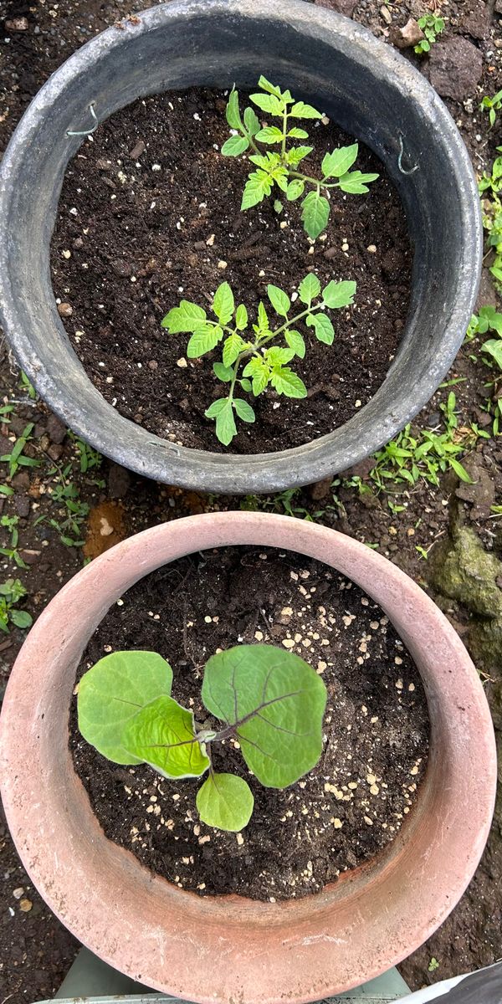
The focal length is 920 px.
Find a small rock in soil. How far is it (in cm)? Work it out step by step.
Pixel: (455, 69)
Edges: (453, 38), (456, 100)
Size in the image = √((456 - 453)² + (100 - 38)²) = 62 px
Real size ≈ 4.9 cm
Depth = focal length · real size / size in the image = 920 · 4.9 / 62 = 72.7 cm
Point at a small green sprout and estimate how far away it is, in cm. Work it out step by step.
Pixel: (232, 699)
Edges: (77, 707), (320, 733)
Size in the image = √((320 - 77)² + (733 - 707)²) = 244 px
Real size ≈ 13.8 cm
Depth = focal length · real size / size in the image = 920 · 13.8 / 244 = 52.0 cm
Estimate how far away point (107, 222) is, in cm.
64.3
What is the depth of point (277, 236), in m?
0.654
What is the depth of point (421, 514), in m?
0.762
